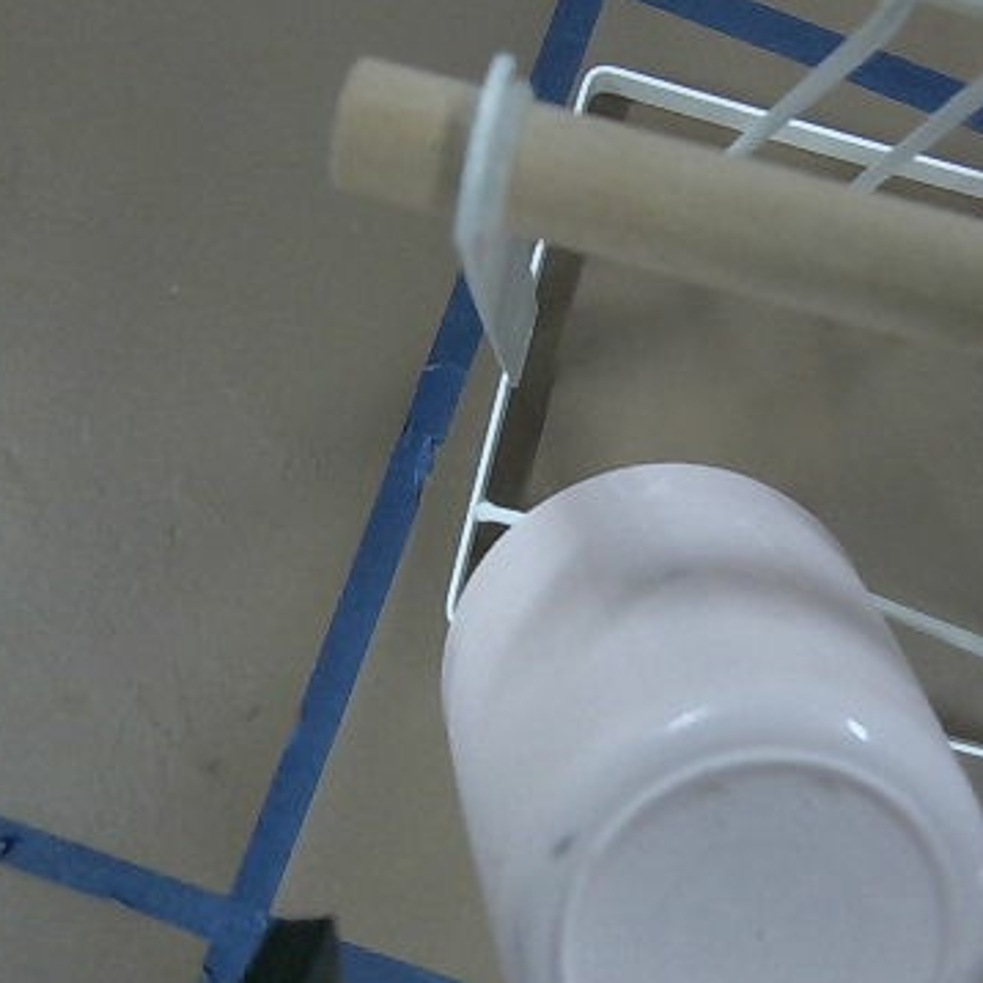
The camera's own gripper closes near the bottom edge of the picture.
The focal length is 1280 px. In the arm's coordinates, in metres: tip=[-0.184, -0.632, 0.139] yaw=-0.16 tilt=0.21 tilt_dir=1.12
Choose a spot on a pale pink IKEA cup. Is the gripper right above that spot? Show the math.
Pale pink IKEA cup: at (715, 923)
Going straight down, the gripper lands at: (720, 940)
Error right in the picture ≈ -0.003 m
Error up in the picture ≈ 0.008 m
Picture right, in the arm's axes = (cos(yaw), sin(yaw)) = (cos(-0.16), sin(-0.16)) = (0.987, -0.159)
Picture up, in the arm's axes = (-sin(yaw), cos(yaw)) = (0.159, 0.987)
Move = error right · picture right + error up · picture up = -0.003 · (0.987, -0.159) + 0.008 · (0.159, 0.987) = (-0.002, 0.008) m
Goal = tip + move = (-0.184, -0.632) + (-0.002, 0.008) = (-0.186, -0.624) m
Distance to move = √((-0.002)² + 0.008²) = 0.008 m
Lined up (within 0.02 m)? 0.008 < 0.02, so yes
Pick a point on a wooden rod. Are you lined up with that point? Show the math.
Wooden rod: at (976, 275)
Going straight down, the gripper lands at: (720, 940)
Error right in the picture ≈ 0.023 m
Error up in the picture ≈ 0.074 m
Picture right, in the arm's axes = (cos(yaw), sin(yaw)) = (cos(-0.16), sin(-0.16)) = (0.987, -0.159)
Picture up, in the arm's axes = (-sin(yaw), cos(yaw)) = (0.159, 0.987)
Move = error right · picture right + error up · picture up = 0.023 · (0.987, -0.159) + 0.074 · (0.159, 0.987) = (0.034, 0.069) m
Goal = tip + move = (-0.184, -0.632) + (0.034, 0.069) = (-0.150, -0.563) m
Distance to move = √(0.034² + 0.069²) = 0.077 m
Lined up (within 0.02 m)? 0.077 ≥ 0.02, so no
